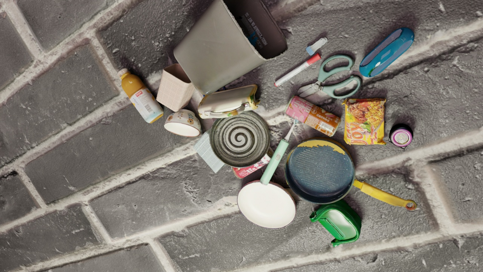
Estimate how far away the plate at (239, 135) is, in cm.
101.8
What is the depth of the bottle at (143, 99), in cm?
111.6
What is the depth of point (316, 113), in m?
0.914
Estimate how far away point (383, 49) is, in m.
0.790
